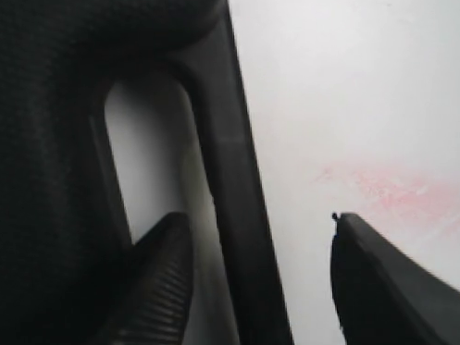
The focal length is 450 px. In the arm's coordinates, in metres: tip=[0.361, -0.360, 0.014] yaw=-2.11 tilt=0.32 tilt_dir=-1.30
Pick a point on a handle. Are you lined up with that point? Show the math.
Handle: at (239, 179)
Where the gripper would land: (261, 266)
Offset right in the picture ≈ -0.006 m
Offset up in the picture ≈ 0.024 m
Picture right, in the arm's axes = (cos(yaw), sin(yaw)) = (cos(-2.11), sin(-2.11)) = (-0.513, -0.858)
Picture up, in the arm's axes = (-sin(yaw), cos(yaw)) = (0.858, -0.513)
Move = offset right × picture right + offset up × picture up = -0.006 × (-0.513, -0.858) + 0.024 × (0.858, -0.513) = (0.024, -0.007) m
Target = tip + move = (0.361, -0.360) + (0.024, -0.007) = (0.385, -0.367) m
Length of the move = √(0.024² + (-0.007)²) = 0.025 m
Lined up (within 0.02 m)? 0.025 ≥ 0.02, so no
